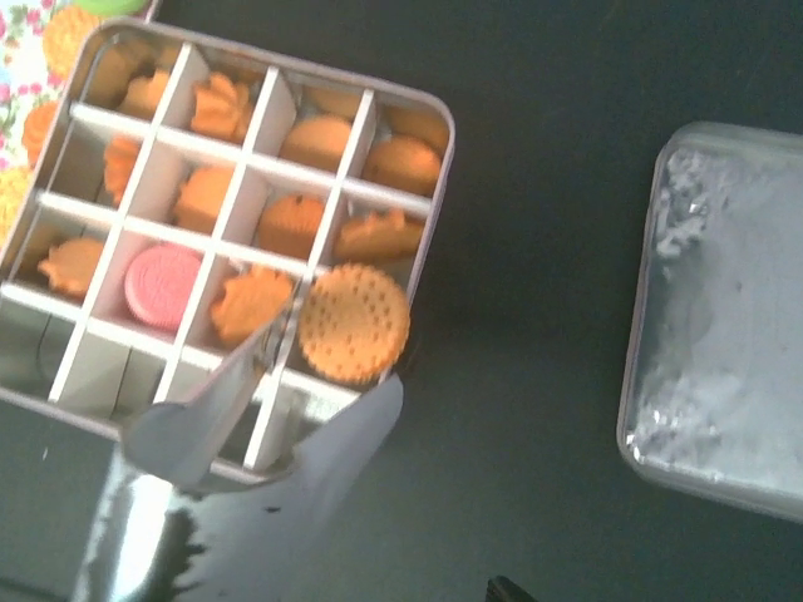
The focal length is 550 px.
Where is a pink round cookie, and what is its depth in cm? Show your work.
Position in the image: (162, 269)
Edges: (145, 322), (171, 245)
Apparent span = √((171 − 145)² + (322 − 245)²) = 81 px
Real span ≈ 3.8 cm
Distance = focal length × real span / apparent span = 550 × 3.8 / 81 = 25.8 cm
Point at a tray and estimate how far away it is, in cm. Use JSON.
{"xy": [67, 358], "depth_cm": 23.6}
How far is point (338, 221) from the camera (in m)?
0.25
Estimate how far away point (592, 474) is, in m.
0.27
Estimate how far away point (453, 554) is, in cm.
26.8
